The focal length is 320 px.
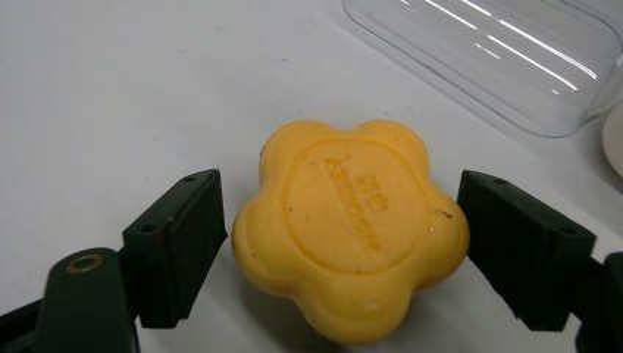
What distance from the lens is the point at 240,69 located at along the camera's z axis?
14.3 cm

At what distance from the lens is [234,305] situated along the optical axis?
0.101 m

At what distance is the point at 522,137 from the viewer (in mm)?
135

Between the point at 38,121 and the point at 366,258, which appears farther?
the point at 38,121

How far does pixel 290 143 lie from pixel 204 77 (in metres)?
0.073

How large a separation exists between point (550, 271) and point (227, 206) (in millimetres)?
94

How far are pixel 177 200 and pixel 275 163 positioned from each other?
0.027 metres

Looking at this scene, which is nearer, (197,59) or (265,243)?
(265,243)

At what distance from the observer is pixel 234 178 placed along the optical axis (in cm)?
12.0

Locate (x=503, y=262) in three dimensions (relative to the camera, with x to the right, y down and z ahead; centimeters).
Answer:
(4.5, 2.0, 7.4)

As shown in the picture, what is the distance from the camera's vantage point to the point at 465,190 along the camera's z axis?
0.088 meters

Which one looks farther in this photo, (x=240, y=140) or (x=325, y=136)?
(x=240, y=140)

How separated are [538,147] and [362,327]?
0.370ft

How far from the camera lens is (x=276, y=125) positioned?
0.131m

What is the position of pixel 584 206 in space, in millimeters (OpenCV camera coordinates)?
(106, 12, 123)

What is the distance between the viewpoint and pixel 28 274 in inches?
4.02

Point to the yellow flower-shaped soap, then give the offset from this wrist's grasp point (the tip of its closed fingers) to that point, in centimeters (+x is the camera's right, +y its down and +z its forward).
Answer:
(351, 224), offset (0.1, 0.5, -3.3)

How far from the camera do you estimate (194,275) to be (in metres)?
0.072
